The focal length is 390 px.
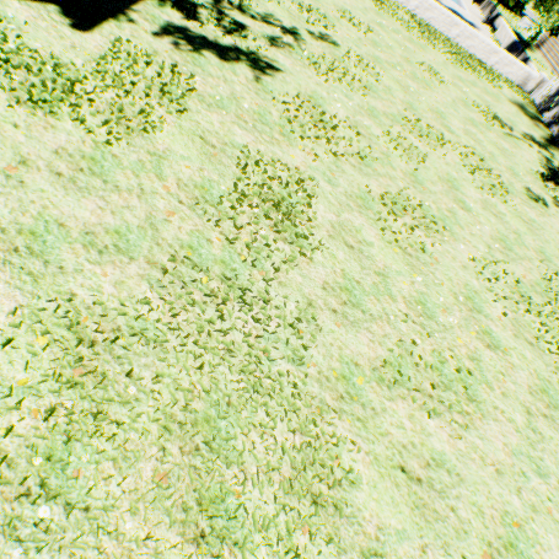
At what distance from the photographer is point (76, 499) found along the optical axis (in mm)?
3047

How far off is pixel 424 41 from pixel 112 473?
20.1 m

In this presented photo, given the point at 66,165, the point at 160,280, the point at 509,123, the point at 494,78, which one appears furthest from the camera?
the point at 494,78

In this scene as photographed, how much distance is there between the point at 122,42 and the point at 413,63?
461 inches

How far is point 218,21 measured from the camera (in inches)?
369

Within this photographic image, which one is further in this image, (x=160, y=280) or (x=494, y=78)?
(x=494, y=78)

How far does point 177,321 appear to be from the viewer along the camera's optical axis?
4385 millimetres

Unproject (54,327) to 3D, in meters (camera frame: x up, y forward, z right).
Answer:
(-0.47, 3.73, -2.20)

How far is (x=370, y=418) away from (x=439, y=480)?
110cm

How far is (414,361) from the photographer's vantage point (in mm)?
5796

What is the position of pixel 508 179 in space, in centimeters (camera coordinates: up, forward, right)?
(298, 1229, 688)

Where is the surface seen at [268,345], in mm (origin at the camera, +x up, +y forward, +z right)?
(-800, 4667, -141)

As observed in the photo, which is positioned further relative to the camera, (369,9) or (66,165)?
(369,9)

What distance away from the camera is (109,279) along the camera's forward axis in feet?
14.1

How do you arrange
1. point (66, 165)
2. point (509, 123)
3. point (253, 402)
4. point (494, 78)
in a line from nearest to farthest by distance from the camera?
point (253, 402) < point (66, 165) < point (509, 123) < point (494, 78)

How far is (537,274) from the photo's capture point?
9.40m

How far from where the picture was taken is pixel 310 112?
8.88 m

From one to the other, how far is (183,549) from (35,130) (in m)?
5.13

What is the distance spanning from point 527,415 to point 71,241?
701 cm

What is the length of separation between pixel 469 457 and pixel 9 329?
5.62m

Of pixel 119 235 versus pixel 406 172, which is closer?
pixel 119 235

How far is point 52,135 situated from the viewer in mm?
5100

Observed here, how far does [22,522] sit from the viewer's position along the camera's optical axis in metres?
2.78
